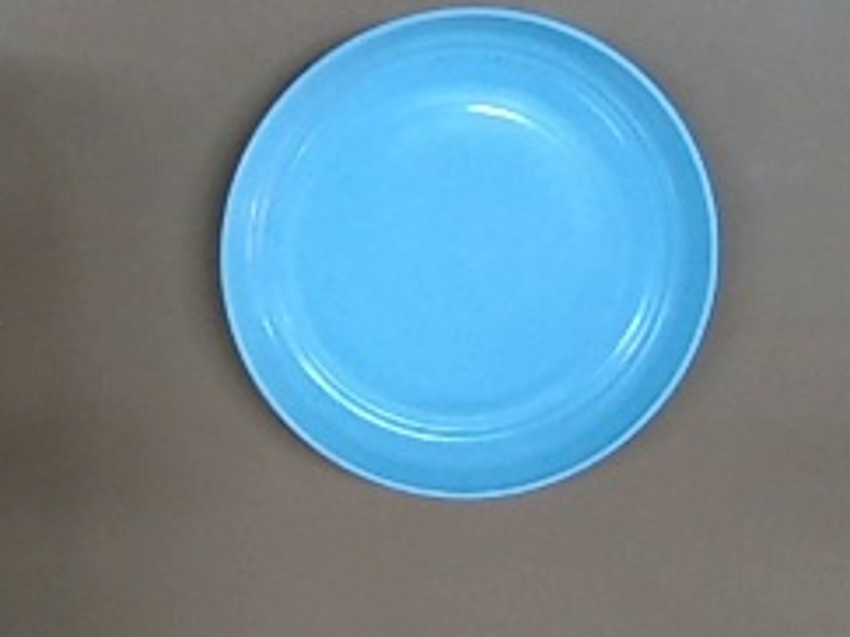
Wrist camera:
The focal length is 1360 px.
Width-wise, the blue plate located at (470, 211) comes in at 19.8 cm.
